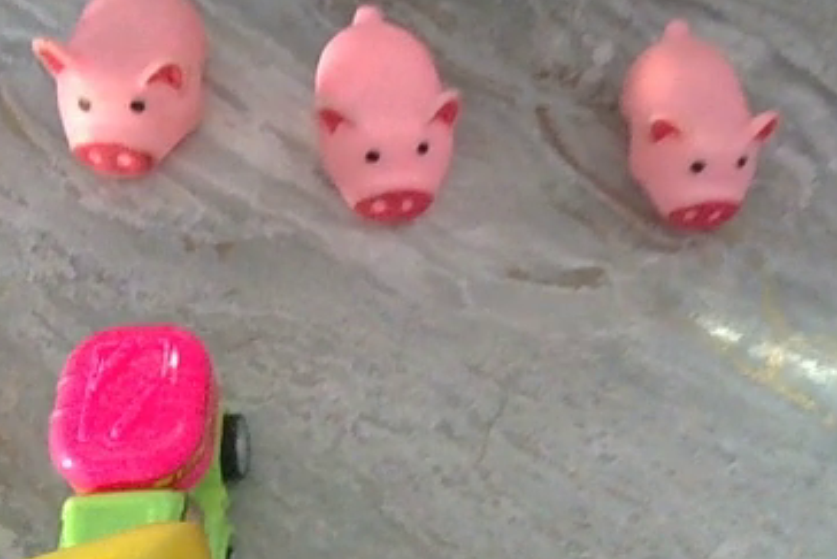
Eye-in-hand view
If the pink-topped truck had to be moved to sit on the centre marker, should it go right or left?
right

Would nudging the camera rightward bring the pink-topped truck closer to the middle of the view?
no

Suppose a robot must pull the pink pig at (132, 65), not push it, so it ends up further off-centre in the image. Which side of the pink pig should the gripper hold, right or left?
left

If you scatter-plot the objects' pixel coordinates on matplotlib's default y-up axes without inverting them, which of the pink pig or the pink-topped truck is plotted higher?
the pink-topped truck

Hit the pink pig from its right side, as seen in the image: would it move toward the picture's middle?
no

